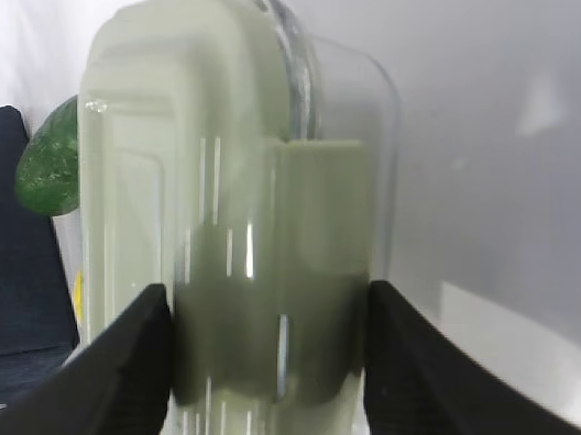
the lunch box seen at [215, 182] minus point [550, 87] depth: -20 mm
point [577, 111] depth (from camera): 105 mm
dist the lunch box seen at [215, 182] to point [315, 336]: 31 mm
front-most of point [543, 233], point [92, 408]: point [92, 408]
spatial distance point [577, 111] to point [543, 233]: 25 mm
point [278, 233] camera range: 84 mm
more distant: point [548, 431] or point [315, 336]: point [315, 336]
